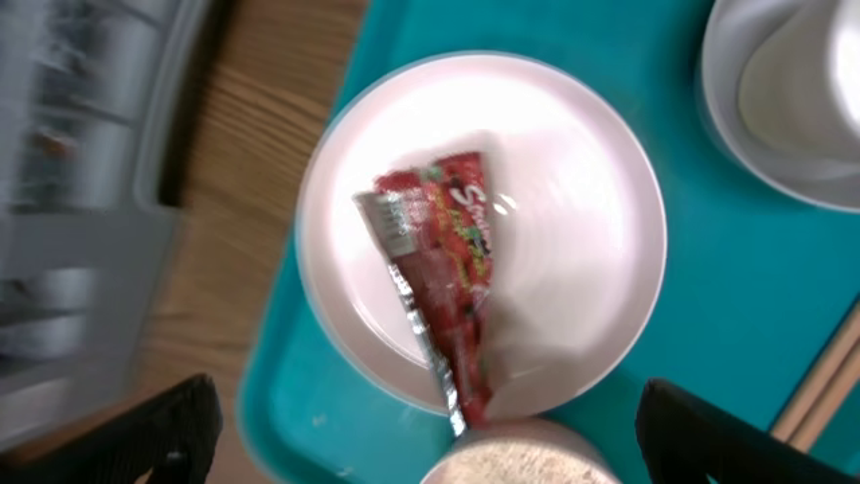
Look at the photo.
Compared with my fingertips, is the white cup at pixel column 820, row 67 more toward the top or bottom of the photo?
top
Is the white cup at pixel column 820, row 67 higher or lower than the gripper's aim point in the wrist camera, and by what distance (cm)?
6.4cm up
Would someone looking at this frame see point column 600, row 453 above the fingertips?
no
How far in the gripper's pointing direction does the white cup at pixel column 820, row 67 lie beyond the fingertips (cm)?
6.6cm
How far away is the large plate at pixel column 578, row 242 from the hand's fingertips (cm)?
15.8cm
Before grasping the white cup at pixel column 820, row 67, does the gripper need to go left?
no
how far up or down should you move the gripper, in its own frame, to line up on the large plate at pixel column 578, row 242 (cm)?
2.4cm down
